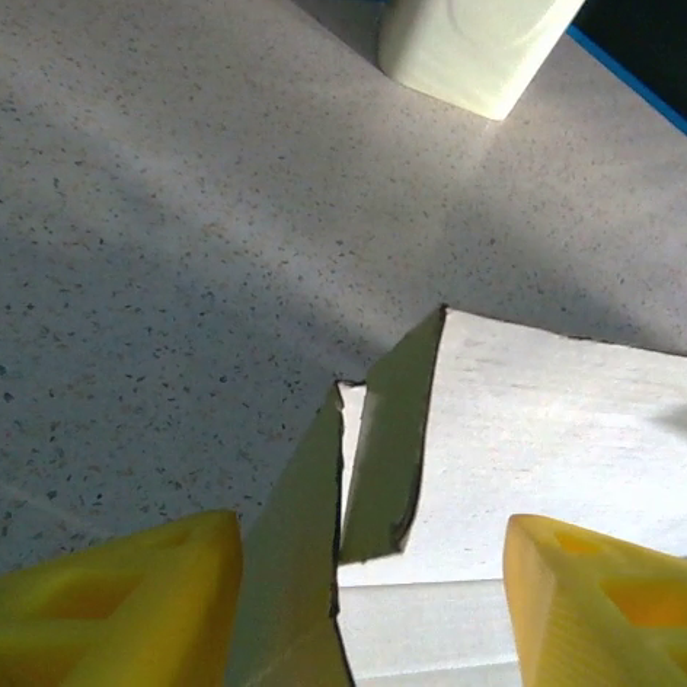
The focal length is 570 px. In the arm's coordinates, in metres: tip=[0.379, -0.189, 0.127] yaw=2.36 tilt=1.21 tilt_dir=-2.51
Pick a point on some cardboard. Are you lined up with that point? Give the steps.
Cardboard: pixel (485, 421)
Where the gripper would land if it went straight down: (239, 668)
Error right in the picture ≈ 0.018 m
Error up in the picture ≈ 0.020 m
Picture right, in the arm's axes = (cos(yaw), sin(yaw)) = (cos(2.36), sin(2.36)) = (-0.710, 0.704)
Picture up, in the arm's axes = (-sin(yaw), cos(yaw)) = (-0.704, -0.710)
Move = error right * picture right + error up * picture up = 0.018 * (-0.710, 0.704) + 0.020 * (-0.704, -0.710) = (-0.027, -0.002) m
New position = tip + move = (0.379, -0.189) + (-0.027, -0.002) = (0.352, -0.191) m
Length of the move = sqrt((-0.027)^2 + (-0.002)^2) = 0.027 m
Lined up (within 0.02 m)? 0.027 >= 0.02, so no
